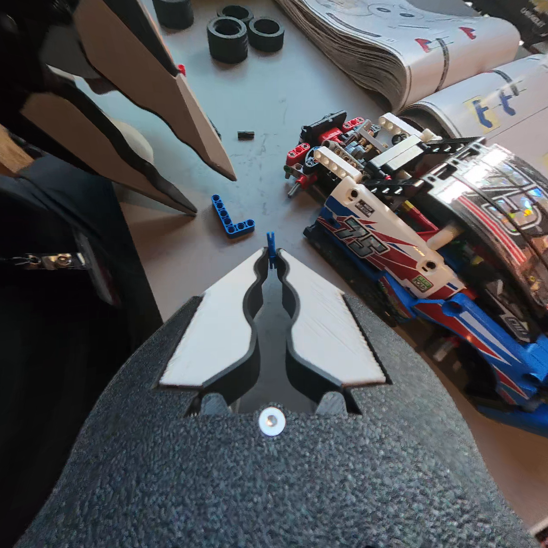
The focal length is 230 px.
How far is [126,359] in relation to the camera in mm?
188

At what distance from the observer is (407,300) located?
5.87 inches

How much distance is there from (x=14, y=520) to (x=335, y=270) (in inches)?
9.53

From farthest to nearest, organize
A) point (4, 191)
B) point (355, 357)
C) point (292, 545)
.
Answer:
point (4, 191), point (355, 357), point (292, 545)

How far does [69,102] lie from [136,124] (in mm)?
110

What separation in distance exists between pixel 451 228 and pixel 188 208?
0.563ft

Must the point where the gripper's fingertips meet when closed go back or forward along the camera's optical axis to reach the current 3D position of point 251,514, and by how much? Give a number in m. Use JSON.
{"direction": "back", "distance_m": 0.114}

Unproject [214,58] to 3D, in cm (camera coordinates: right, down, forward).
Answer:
(-6.7, -24.4, 26.0)

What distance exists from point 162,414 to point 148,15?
0.16m

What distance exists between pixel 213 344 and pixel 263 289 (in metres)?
0.10

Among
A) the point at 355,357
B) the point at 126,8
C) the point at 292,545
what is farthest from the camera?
the point at 126,8

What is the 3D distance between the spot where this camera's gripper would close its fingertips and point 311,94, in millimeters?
216

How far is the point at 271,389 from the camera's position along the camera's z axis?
14.8 cm

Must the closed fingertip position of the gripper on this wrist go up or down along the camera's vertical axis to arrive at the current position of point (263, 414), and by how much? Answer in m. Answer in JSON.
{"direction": "down", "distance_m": 0.047}

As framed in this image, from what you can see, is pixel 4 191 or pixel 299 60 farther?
pixel 299 60

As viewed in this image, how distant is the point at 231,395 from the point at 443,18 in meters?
0.49

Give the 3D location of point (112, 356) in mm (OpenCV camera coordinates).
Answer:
(-125, 64, 179)

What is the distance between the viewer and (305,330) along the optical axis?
8.0 centimetres

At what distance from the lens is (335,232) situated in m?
0.17

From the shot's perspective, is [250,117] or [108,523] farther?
[250,117]

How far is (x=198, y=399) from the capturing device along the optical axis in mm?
60

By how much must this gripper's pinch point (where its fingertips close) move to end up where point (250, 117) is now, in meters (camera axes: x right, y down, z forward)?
(-0.024, -0.146, 0.082)

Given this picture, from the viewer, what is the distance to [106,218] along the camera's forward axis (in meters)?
0.20

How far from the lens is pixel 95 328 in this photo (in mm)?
172

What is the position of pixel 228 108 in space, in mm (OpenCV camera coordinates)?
(-46, -170, 236)

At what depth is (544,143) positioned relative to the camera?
0.24 meters

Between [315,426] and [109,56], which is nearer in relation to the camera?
[315,426]
